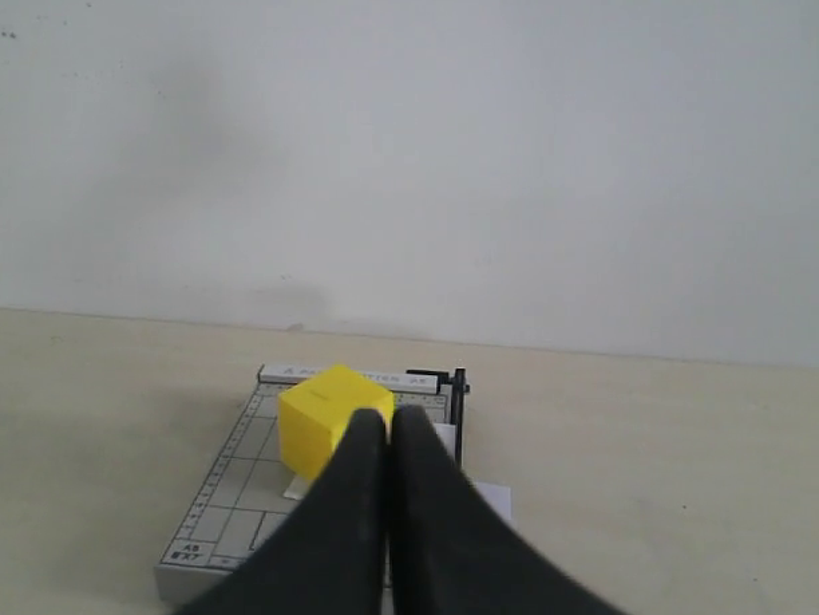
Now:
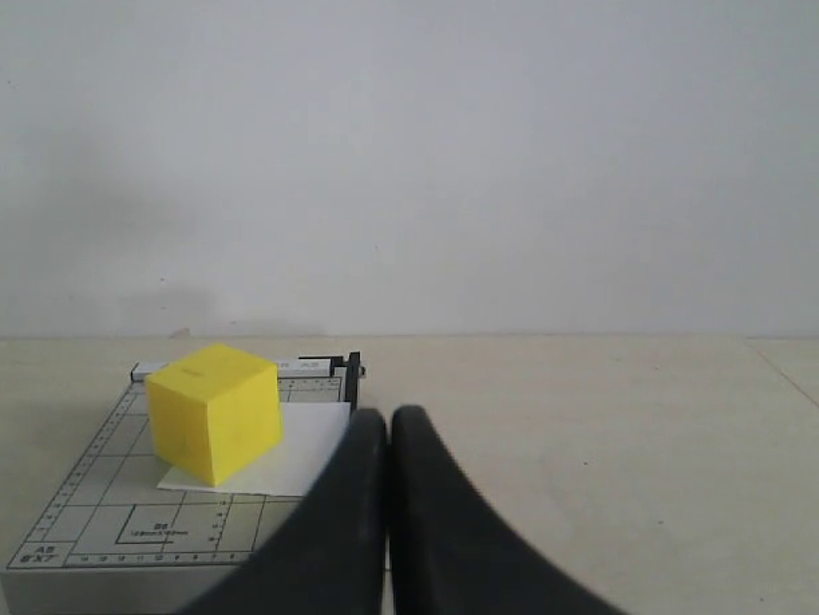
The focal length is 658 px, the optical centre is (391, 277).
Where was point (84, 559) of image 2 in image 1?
[224, 561]
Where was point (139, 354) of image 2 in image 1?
[261, 349]
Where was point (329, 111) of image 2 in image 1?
[450, 131]
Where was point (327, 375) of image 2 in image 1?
[433, 393]
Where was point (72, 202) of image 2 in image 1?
[208, 205]
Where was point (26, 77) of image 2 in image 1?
[172, 90]
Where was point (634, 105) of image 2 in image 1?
[770, 136]
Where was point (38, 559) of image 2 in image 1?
[185, 557]
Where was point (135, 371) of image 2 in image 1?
[262, 373]
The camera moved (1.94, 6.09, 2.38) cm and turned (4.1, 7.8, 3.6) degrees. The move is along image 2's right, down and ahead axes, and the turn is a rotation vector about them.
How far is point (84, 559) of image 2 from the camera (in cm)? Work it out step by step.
Same point in image 1: (224, 561)
Lens distortion: small
Without the rotation = (224, 561) rotated by (-4.1, -7.8, -3.6) degrees = (138, 647)
Shift in y = 647 − 559 = 88 px
Pixels from centre = 647 − 277 = 370 px
Depth = (focal length × move down − pixels from centre × move ahead) ÷ shift = (658 × 6.09 − 370 × 2.38) ÷ 88 = (4007.22 − 880.6) ÷ 88 = 3126.62 ÷ 88 = 35.5 cm
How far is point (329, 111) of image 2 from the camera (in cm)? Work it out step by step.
Same point in image 1: (450, 131)
Lens distortion: small
Without the rotation = (450, 131) rotated by (-4.1, -7.8, -3.6) degrees = (352, 179)
Shift in y = 179 − 111 = 68 px
Pixels from centre = 179 − 277 = -98 px
Depth = (focal length × move down − pixels from centre × move ahead) ÷ shift = (658 × 6.09 − (-98) × 2.38) ÷ 68 = (4007.22 − (-233.24)) ÷ 68 = 4240.46 ÷ 68 = 62.4 cm
